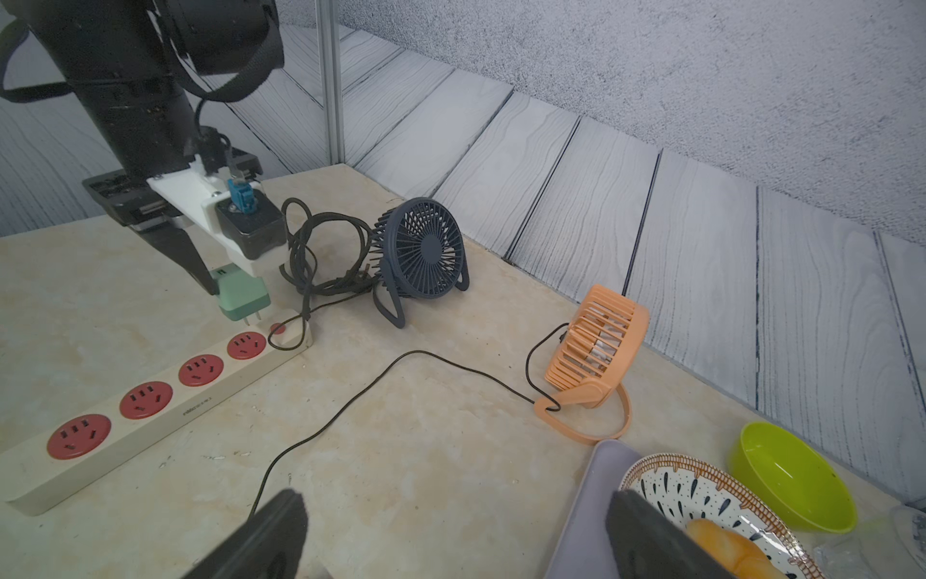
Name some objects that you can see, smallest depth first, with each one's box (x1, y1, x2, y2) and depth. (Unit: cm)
1. purple tray: [545, 440, 642, 579], 29.9 cm
2. orange fan: [534, 285, 649, 445], 33.2 cm
3. patterned bowl: [620, 453, 823, 579], 34.2 cm
4. lime green bowl: [727, 422, 857, 533], 38.0 cm
5. dark blue fan: [371, 197, 469, 328], 42.2 cm

